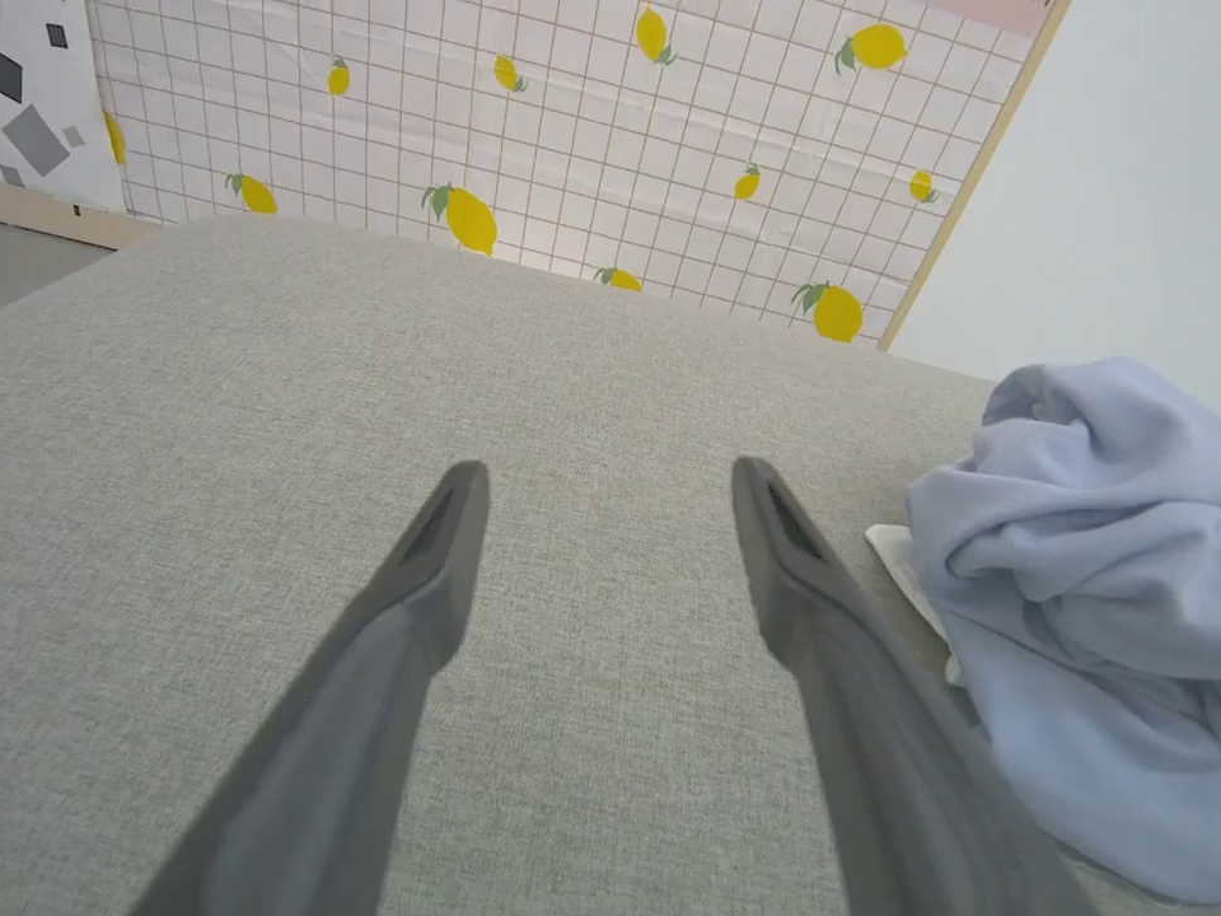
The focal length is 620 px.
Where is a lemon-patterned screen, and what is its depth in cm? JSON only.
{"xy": [538, 129], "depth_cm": 85.6}
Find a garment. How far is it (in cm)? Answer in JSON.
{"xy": [1149, 612], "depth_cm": 16.6}
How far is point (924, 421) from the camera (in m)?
0.375
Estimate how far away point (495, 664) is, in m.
0.196
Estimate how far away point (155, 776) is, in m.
0.157
